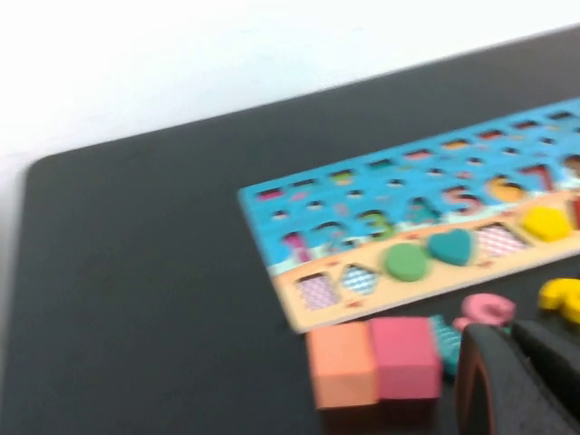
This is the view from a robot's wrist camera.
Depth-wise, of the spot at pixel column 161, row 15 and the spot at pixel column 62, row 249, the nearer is the spot at pixel column 62, row 249.
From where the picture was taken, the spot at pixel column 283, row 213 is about 0.482 m away.
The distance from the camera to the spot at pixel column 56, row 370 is 0.376 m.
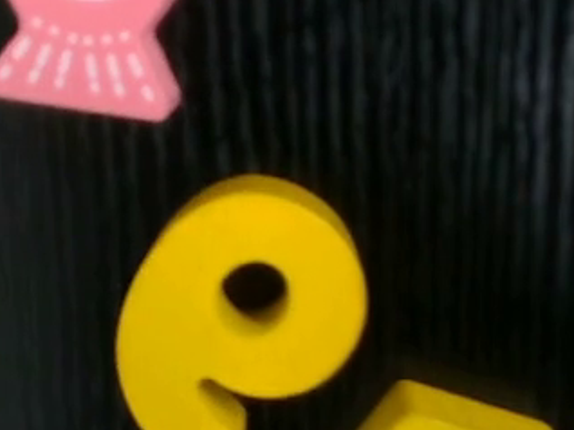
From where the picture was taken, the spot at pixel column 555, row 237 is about 0.137 m away.
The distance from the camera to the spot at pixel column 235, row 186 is 0.135 m.
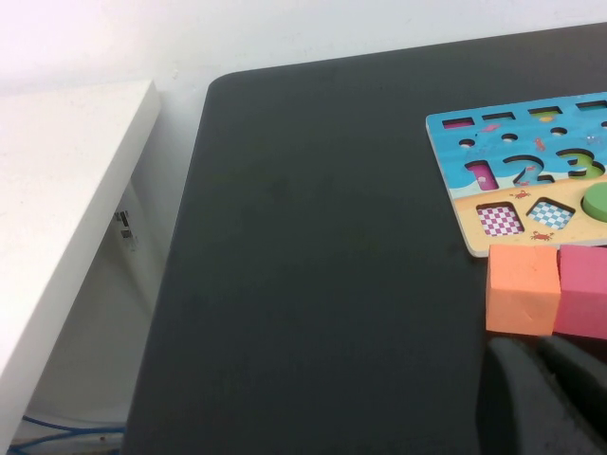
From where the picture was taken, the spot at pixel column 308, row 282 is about 0.371 m away.
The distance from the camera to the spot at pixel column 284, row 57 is 0.629 m.
